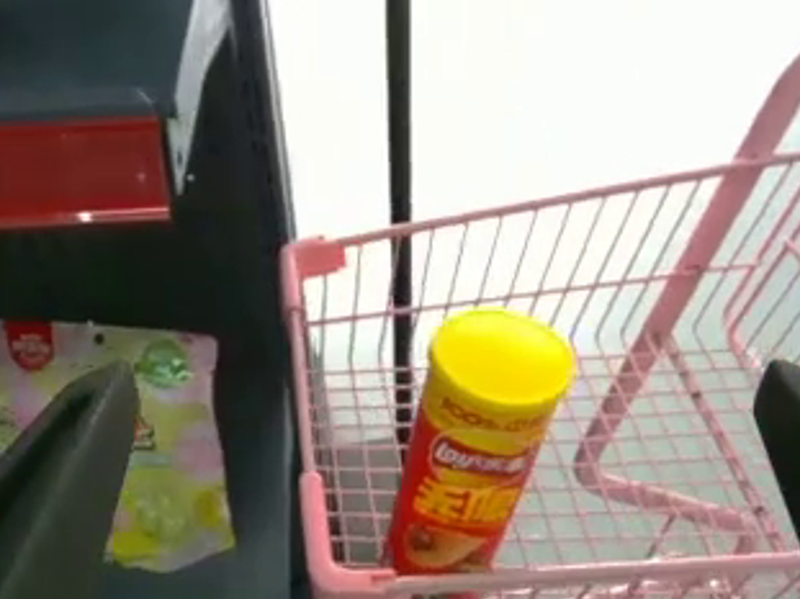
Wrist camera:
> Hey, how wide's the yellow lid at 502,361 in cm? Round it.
6 cm.
